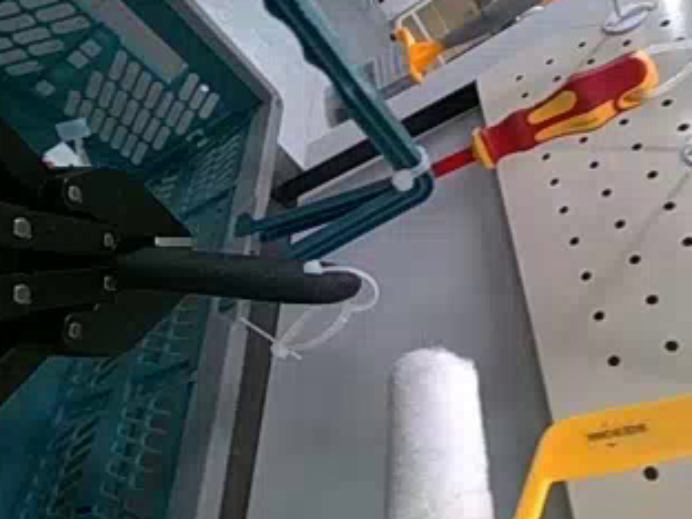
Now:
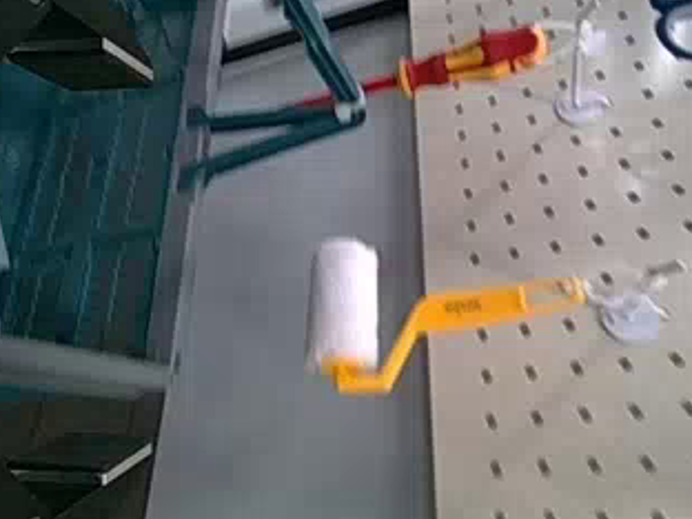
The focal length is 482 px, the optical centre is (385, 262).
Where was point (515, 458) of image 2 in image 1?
out of view
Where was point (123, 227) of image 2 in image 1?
[162, 360]
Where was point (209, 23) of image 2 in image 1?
[263, 130]
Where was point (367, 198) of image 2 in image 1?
[458, 302]
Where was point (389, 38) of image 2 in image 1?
[462, 132]
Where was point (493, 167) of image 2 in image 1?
[613, 239]
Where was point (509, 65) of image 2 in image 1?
[611, 106]
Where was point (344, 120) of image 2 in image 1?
[406, 190]
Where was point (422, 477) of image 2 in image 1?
out of view
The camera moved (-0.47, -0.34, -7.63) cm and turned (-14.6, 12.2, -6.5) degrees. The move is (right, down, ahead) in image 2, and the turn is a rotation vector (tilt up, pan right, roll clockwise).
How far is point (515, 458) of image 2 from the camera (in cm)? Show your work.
Match in image 1: out of view, so can't triangulate
Depth by eye ≈ 29.9 cm
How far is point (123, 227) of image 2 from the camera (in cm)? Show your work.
Match in image 1: (162, 360)
Lens distortion: small
With the camera's turn undone = (162, 360) rotated by (14.6, -12.2, 6.5) degrees = (22, 205)
Parallax in x = 22 - 123 = -101 px
Pixels from centre = 22 - 385 = -363 px
Depth = (focal length × move right - pixels from centre × move ahead) / parallax = (482 × (-0.47) - (-363) × (-7.63)) / (-101) = (-226.54 - 2769.69) / (-101) = -2996.23 / (-101) = 29.7 cm
